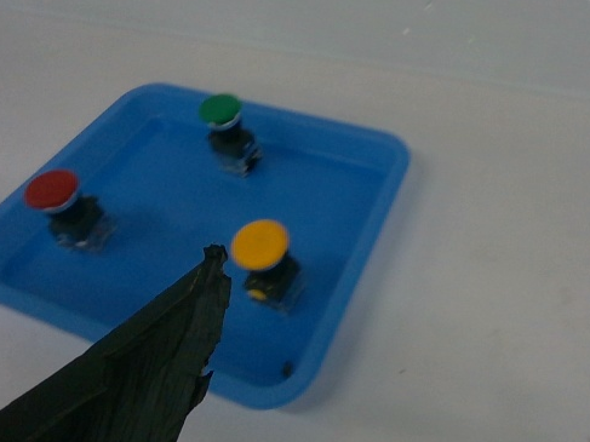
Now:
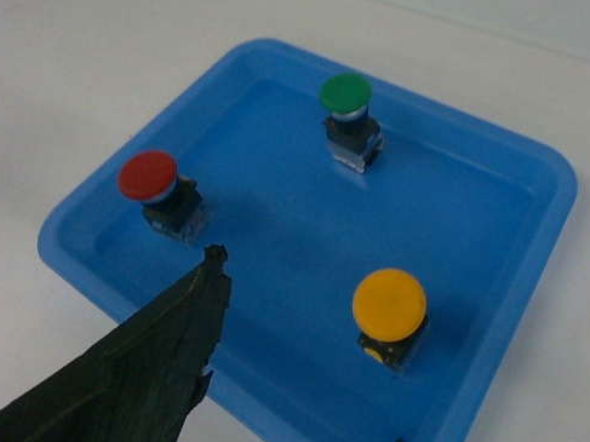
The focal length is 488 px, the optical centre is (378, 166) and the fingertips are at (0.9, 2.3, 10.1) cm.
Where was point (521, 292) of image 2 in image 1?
[368, 236]
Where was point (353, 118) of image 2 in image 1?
[228, 126]
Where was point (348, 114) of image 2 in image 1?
[224, 124]
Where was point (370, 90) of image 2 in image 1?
[240, 103]
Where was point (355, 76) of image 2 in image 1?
[227, 95]
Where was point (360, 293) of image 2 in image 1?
[237, 240]
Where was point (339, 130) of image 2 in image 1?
[221, 141]
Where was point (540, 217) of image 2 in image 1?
[382, 185]
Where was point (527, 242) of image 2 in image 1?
[375, 205]
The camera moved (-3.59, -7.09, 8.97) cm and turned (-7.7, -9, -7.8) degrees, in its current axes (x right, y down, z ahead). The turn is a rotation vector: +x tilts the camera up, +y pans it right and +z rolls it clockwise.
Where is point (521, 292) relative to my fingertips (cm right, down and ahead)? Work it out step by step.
Match in image 1: (368, 236)
Lens distortion: small
With the camera's turn undone = (368, 236) rotated by (7.7, 9, 7.8) degrees = (440, 174)
Disparity in y = 174 - 292 = -118 px
Pixels from centre = 174 - 166 = 8 px
Depth = (focal length * move down - pixels from centre * move ahead) / disparity = (488 * (-7.09) - 8 * 8.97) / (-118) = (-3459.92 - 71.76) / (-118) = -3531.68 / (-118) = 29.9 cm
Right of the camera = (x - centre x) * depth / focal length = (521 - 378) * 29.9 / 488 = 8.8 cm
Down from the camera = (y - centre y) * depth / focal length = (292 - 166) * 29.9 / 488 = 7.7 cm
Offset = (right, down, depth) - fingertips = (8.8, 7.7, 29.9) - (0.9, 2.3, 10.1) = (7.9, 5.4, 19.8) cm
If I closed now, would that point be between the fingertips? no
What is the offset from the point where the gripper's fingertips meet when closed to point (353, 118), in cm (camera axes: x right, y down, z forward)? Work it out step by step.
Match in image 1: (228, 126)
Lens distortion: small
With the camera's turn undone = (228, 126) rotated by (7.7, 9, 7.8) degrees = (317, 47)
Disparity in y = 47 - 118 = -71 px
Pixels from centre = 47 - 166 = -119 px
Depth = (focal length * move down - pixels from centre * move ahead) / disparity = (488 * (-7.09) - (-119) * 8.97) / (-71) = (-3459.92 - (-1067.43)) / (-71) = -2392.49 / (-71) = 33.7 cm
Right of the camera = (x - centre x) * depth / focal length = (353 - 378) * 33.7 / 488 = -1.7 cm
Down from the camera = (y - centre y) * depth / focal length = (118 - 166) * 33.7 / 488 = -3.3 cm
Offset = (right, down, depth) - fingertips = (-1.7, -3.3, 33.7) - (0.9, 2.3, 10.1) = (-2.6, -5.6, 23.6) cm
If I closed now, would that point be between the fingertips? no
